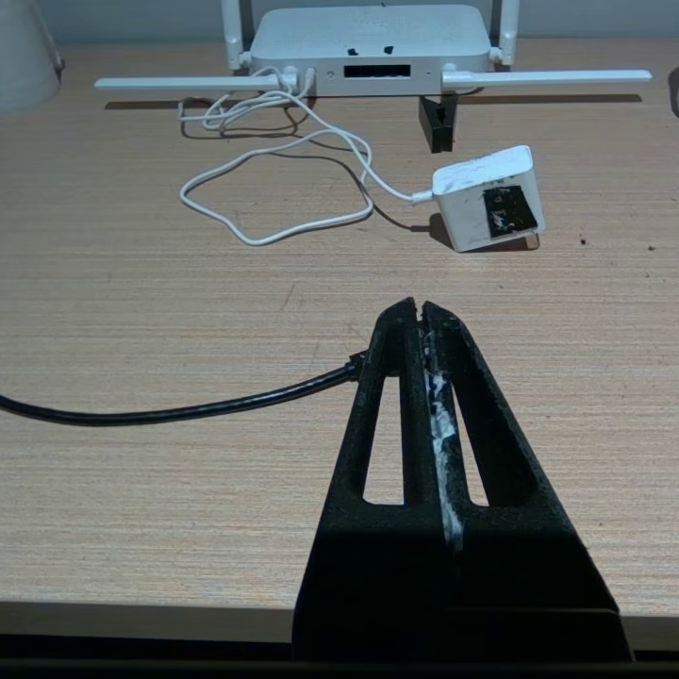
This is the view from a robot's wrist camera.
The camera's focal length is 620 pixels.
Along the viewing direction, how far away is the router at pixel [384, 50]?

54.3 cm

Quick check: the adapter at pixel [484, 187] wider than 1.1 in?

Yes

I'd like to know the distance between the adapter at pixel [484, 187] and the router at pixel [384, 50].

25.6 cm

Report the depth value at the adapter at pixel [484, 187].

36.0 cm

